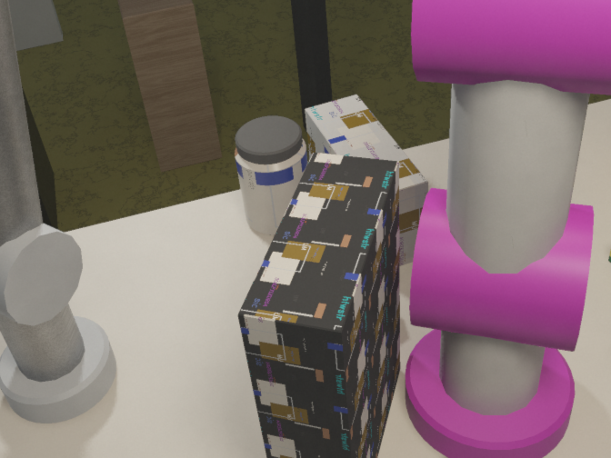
Of the jar located at (269, 169) and the box located at (328, 313), the one in front from the camera's view is the box.
Of the point at (93, 308) and the point at (469, 15), the one in front from the camera's view is the point at (469, 15).
Of the point at (273, 293) and the point at (308, 52), the one in front from the camera's view is the point at (273, 293).
